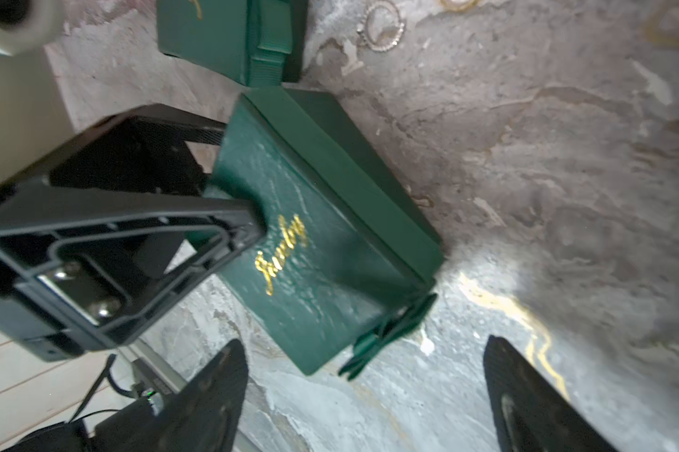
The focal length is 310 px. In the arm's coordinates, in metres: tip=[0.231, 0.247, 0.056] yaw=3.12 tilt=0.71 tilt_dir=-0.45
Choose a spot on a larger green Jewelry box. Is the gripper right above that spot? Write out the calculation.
Larger green Jewelry box: at (333, 281)
Where the gripper would land: (434, 297)
Error right in the picture ≈ -0.023 m
Error up in the picture ≈ 0.013 m
Picture right, in the arm's axes = (cos(yaw), sin(yaw)) = (cos(3.12), sin(3.12)) = (-1.000, 0.022)
Picture up, in the arm's axes = (-sin(yaw), cos(yaw)) = (-0.022, -1.000)
Move = error right × picture right + error up × picture up = -0.023 × (-1.000, 0.022) + 0.013 × (-0.022, -1.000) = (0.023, -0.014) m
New position = tip + move = (0.231, 0.247) + (0.023, -0.014) = (0.254, 0.233) m
Distance to move = √(0.023² + (-0.014)²) = 0.027 m
Lined up (within 0.02 m)? 0.027 ≥ 0.02, so no
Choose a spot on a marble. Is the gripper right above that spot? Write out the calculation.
Marble: at (587, 147)
Where the gripper would land: (434, 297)
Error right in the picture ≈ 0.046 m
Error up in the picture ≈ 0.060 m
Picture right, in the arm's axes = (cos(yaw), sin(yaw)) = (cos(3.12), sin(3.12)) = (-1.000, 0.022)
Picture up, in the arm's axes = (-sin(yaw), cos(yaw)) = (-0.022, -1.000)
Move = error right × picture right + error up × picture up = 0.046 × (-1.000, 0.022) + 0.060 × (-0.022, -1.000) = (-0.047, -0.059) m
New position = tip + move = (0.231, 0.247) + (-0.047, -0.059) = (0.184, 0.188) m
Distance to move = √((-0.047)² + (-0.059)²) = 0.075 m
Lined up (within 0.02 m)? 0.075 ≥ 0.02, so no
